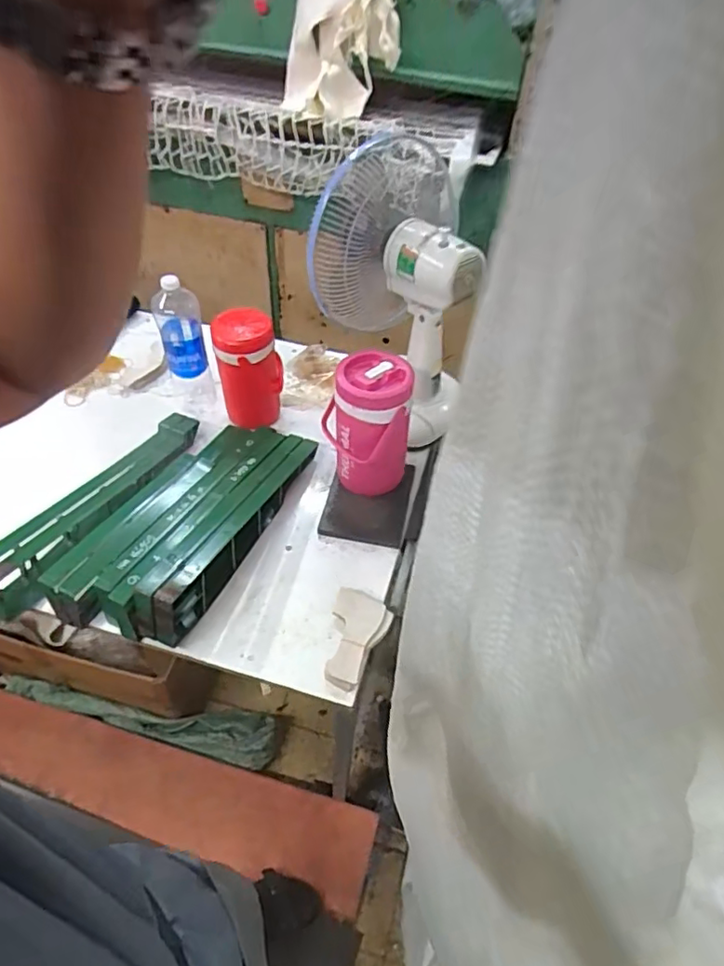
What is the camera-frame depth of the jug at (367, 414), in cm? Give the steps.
Edges: (372, 350), (356, 494)
Real size across the view ≈ 26.6 cm
Size in the image = sqrt((372 - 356)^2 + (494 - 350)^2) = 145 px
Focal length ≈ 580 px
Distance = focal length * real size / size in the image = 580 * 26.6 / 145 = 106.4 cm
